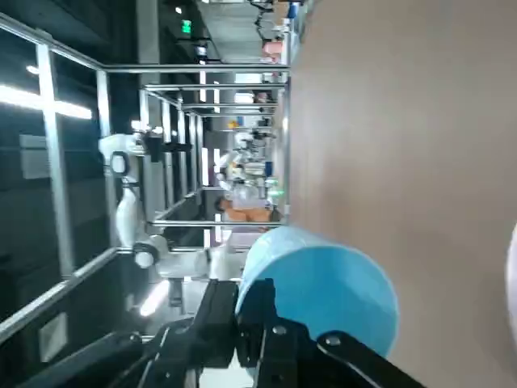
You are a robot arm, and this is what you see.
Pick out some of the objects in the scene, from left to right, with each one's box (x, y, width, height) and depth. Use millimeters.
metal frame: [0, 13, 290, 331]; 1435 mm
white round object: [111, 155, 15, 19]; 1229 mm
white round object: [135, 252, 19, 16]; 1233 mm
green exit sign: [182, 19, 9, 15]; 6640 mm

